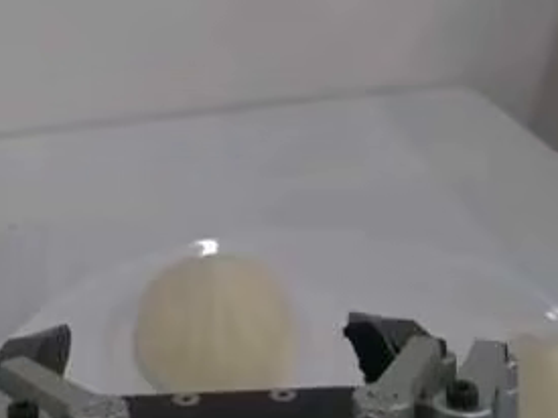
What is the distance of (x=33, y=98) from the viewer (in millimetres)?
577

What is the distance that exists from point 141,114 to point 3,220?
7.37 inches

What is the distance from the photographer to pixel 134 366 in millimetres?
340

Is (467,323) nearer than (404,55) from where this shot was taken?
Yes

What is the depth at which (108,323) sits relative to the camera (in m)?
0.36

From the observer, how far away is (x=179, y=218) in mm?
476

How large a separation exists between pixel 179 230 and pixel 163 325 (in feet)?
0.39

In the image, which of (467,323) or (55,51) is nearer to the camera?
(467,323)

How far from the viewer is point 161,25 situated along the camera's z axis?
575 millimetres

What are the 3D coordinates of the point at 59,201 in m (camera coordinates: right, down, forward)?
(-0.168, -0.005, 0.493)

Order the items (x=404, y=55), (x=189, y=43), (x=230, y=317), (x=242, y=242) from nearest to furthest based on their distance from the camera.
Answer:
(x=230, y=317) → (x=242, y=242) → (x=189, y=43) → (x=404, y=55)

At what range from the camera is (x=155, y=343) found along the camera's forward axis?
0.35 metres

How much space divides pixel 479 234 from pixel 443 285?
0.227 feet

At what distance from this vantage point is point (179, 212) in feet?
1.59

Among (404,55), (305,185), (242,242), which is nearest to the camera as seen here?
(242,242)

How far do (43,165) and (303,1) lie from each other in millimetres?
272

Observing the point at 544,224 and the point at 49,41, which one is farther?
the point at 49,41

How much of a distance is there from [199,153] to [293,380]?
0.26m

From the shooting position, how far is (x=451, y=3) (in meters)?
0.65

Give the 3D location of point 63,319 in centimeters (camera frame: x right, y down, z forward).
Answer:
(-11.8, 6.1, 35.7)

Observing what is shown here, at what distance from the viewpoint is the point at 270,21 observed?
603mm

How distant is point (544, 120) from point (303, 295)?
46.1 centimetres

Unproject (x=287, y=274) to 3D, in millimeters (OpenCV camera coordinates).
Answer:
(3, 40, 412)
